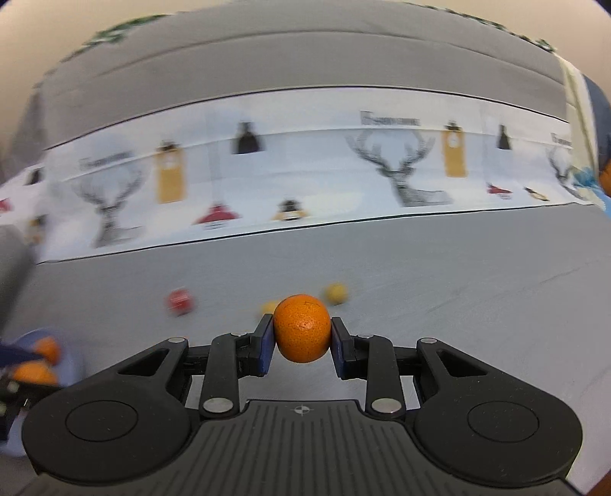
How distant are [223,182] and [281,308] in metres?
0.443

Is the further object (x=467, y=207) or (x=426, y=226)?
(x=467, y=207)

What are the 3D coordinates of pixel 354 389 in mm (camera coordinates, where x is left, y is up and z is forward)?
(-45, -121, 236)

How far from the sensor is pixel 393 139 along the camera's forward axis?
0.528 m

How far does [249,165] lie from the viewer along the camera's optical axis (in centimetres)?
51.7

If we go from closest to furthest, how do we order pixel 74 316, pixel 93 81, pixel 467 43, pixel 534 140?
pixel 74 316 → pixel 93 81 → pixel 467 43 → pixel 534 140

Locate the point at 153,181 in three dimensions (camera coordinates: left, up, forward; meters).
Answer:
(0.303, 0.150, 0.505)

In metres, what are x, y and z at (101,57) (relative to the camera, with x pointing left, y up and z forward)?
(0.443, 0.433, 0.386)

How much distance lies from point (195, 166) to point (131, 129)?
0.556ft

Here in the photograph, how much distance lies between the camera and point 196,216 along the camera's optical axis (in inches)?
19.60

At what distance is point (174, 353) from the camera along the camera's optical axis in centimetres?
8.1

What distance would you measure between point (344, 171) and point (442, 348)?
493mm

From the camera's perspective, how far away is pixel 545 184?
1.860ft

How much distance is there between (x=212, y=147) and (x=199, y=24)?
273 millimetres

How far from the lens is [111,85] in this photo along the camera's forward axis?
0.415 meters

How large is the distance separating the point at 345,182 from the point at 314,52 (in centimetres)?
27.1

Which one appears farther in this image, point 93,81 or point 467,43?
point 467,43

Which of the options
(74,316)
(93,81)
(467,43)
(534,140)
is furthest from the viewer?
(534,140)

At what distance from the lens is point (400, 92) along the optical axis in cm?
49.2

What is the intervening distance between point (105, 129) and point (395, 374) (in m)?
0.653

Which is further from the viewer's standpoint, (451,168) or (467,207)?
(451,168)

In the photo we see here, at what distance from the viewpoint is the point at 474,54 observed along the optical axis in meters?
0.457

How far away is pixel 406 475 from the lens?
0.036 m
